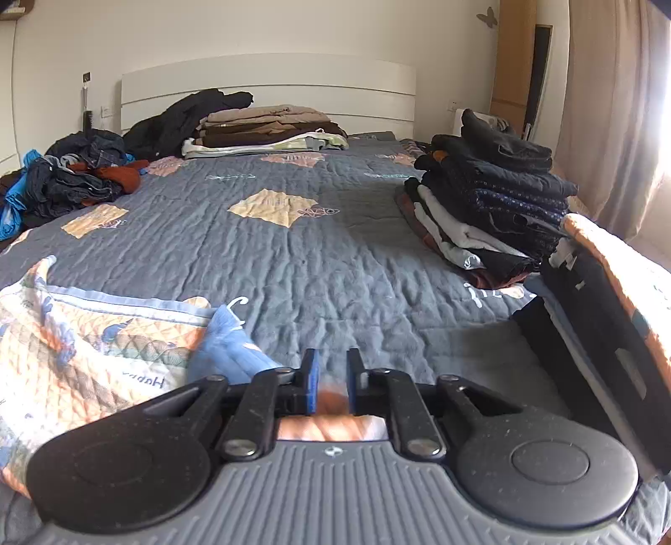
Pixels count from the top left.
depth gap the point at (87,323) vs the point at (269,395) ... 30 cm
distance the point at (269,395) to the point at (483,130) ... 68 cm
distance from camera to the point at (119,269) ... 50 cm
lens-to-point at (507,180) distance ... 47 cm
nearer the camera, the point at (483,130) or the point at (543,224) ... the point at (543,224)
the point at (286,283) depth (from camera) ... 51 cm
